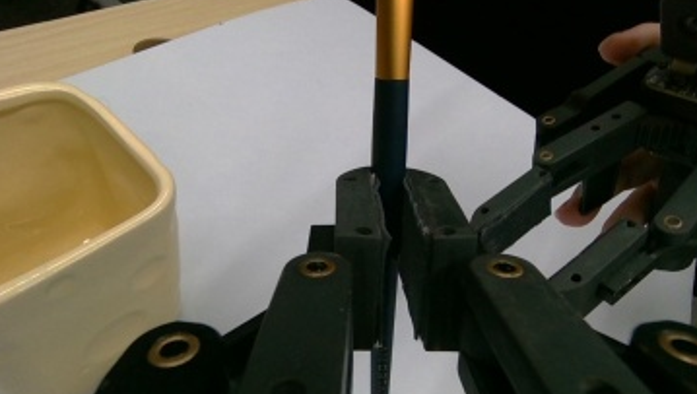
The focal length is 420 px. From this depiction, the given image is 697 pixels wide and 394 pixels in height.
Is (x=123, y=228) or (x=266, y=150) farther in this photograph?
(x=266, y=150)

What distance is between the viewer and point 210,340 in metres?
0.062

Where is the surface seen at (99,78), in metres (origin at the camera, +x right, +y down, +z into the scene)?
(-0.193, -0.092, 0.331)

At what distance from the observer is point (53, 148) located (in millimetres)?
186

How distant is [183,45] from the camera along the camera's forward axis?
1.260 ft

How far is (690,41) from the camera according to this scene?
0.513 ft

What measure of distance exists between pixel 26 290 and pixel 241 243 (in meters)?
0.155

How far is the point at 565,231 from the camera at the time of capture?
1.211 ft

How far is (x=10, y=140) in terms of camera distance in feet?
0.560

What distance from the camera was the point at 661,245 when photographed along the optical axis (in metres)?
0.133

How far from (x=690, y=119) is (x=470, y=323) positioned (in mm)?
148

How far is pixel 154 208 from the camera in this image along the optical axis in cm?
14.6

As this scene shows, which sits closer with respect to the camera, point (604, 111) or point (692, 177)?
point (692, 177)

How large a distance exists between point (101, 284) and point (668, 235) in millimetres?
186

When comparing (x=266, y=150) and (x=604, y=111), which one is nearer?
(x=604, y=111)

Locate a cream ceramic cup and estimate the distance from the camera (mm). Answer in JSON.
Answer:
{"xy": [45, 235], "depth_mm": 215}

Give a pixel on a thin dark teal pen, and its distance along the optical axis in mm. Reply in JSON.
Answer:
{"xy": [389, 127], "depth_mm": 101}

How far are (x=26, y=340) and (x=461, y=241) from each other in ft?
0.454

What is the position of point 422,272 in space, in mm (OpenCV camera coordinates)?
(15, 15, 84)
